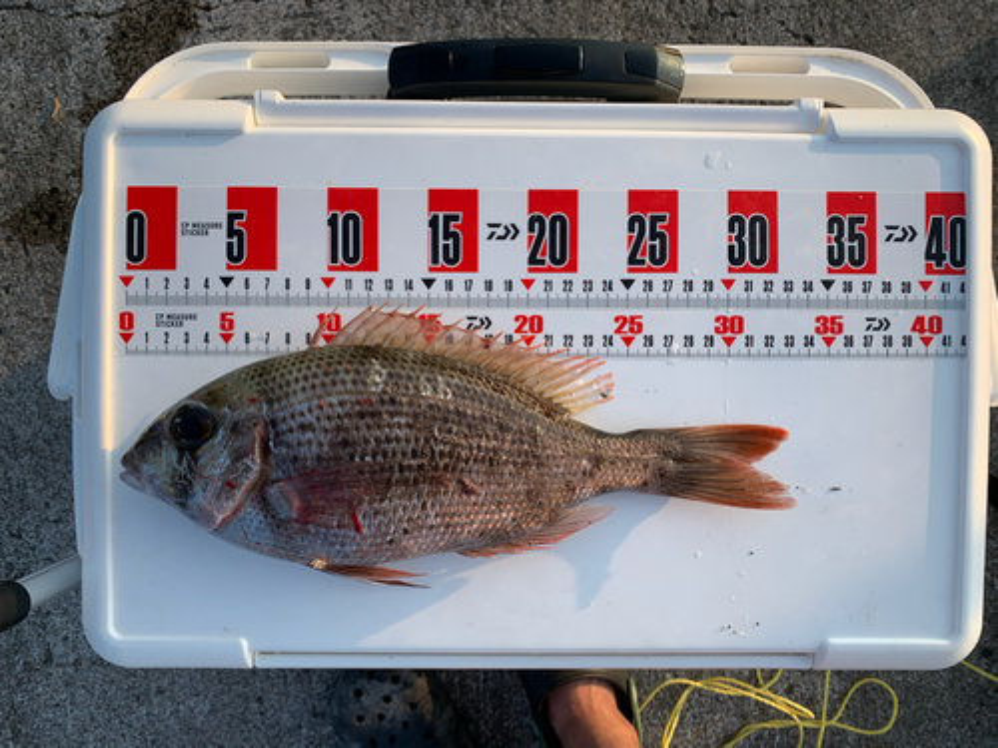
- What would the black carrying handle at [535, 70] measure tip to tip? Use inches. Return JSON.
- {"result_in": 5.8}
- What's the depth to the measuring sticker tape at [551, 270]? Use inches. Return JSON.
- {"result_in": 16.7}
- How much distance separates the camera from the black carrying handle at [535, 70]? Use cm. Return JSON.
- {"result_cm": 41.9}
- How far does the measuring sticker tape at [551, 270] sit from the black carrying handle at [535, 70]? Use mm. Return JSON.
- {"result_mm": 100}
